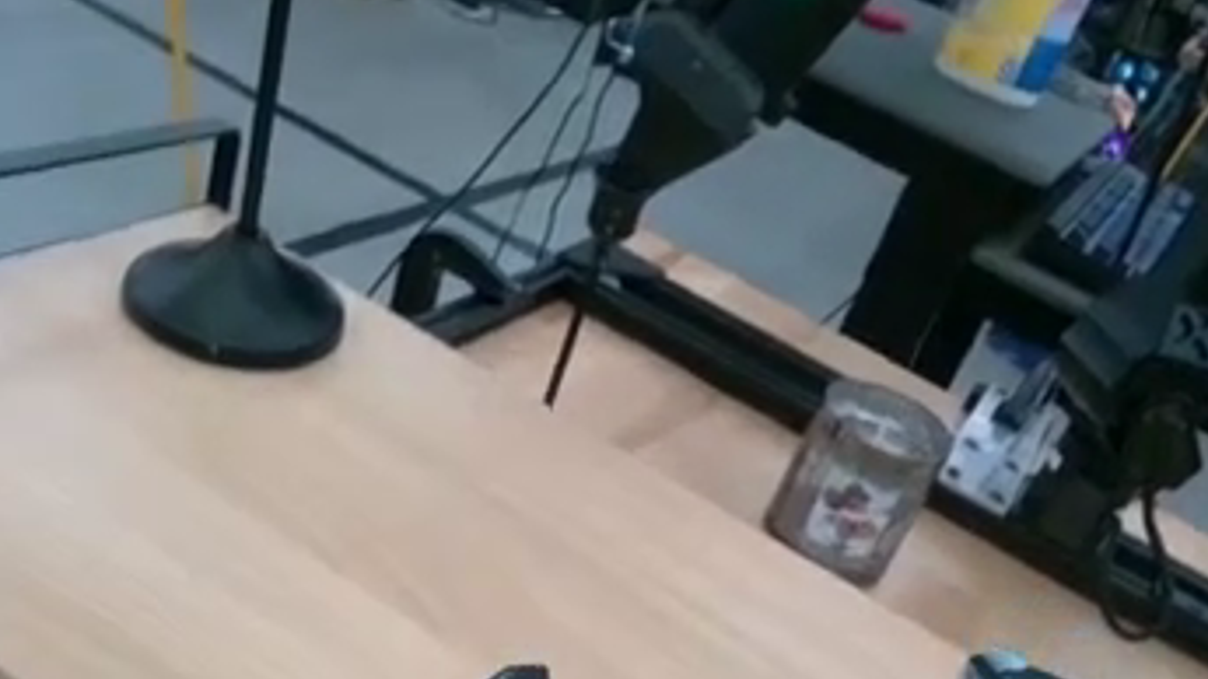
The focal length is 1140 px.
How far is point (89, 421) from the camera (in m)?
0.298
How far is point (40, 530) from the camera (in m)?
0.264
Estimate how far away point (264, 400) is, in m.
0.330
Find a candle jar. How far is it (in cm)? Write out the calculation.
Pixel: (870, 453)
Edges: (798, 449), (920, 510)
Span in pixels = sqrt((920 - 798)^2 + (510 - 449)^2) = 136 px
Real span: about 7.1 cm
Depth = focal length * real span / span in pixels = 1140 * 7.1 / 136 = 59.5 cm
